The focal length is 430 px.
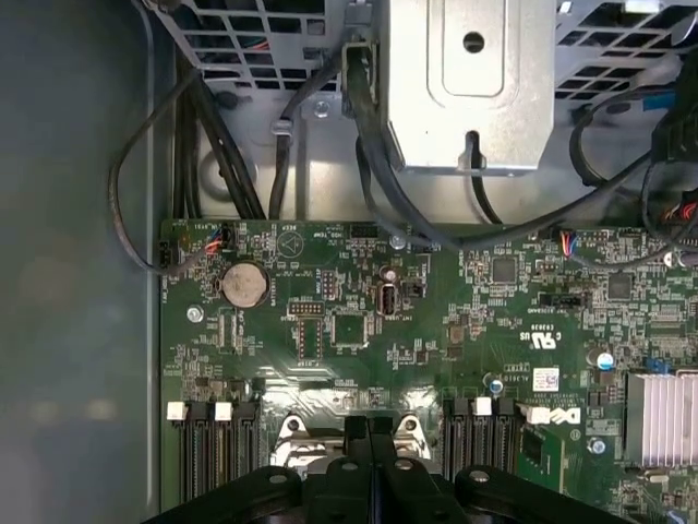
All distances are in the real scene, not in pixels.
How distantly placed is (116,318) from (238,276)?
52mm

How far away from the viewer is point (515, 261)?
0.681ft

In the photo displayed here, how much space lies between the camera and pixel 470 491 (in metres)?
0.104

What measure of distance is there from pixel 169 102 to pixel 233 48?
36 millimetres

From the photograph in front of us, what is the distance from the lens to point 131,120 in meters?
0.173

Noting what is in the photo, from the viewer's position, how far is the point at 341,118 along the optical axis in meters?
0.216

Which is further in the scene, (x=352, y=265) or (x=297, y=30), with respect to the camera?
(x=352, y=265)

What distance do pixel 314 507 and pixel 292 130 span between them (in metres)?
0.174

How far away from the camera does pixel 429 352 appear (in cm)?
20.7

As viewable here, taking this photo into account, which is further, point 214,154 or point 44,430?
point 214,154

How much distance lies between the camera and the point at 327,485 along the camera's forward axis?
0.102 meters

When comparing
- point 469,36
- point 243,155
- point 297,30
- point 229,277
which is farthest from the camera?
point 243,155

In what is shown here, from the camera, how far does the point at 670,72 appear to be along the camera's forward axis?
176 millimetres

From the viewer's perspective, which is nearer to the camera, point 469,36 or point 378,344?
point 469,36

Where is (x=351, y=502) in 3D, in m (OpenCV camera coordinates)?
(0.001, 0.050, 0.092)

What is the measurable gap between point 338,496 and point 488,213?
15.6 cm

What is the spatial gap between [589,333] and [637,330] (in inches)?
0.96

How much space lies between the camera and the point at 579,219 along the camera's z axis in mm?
218

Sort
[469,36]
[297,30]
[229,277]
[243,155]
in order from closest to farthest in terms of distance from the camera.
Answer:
[469,36], [297,30], [229,277], [243,155]

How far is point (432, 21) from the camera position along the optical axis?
121 millimetres

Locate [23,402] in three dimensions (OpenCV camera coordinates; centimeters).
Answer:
(-8.7, 3.6, 11.5)

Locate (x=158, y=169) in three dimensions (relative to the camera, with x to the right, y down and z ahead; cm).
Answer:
(-8.7, -4.5, 20.0)

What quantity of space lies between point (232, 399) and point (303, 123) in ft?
0.451
